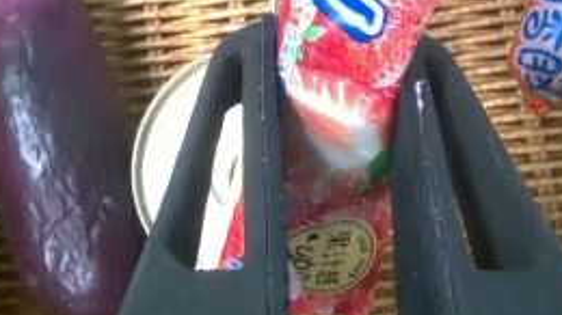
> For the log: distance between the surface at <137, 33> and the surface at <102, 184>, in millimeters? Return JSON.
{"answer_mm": 63}
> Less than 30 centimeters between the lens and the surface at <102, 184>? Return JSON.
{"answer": true}
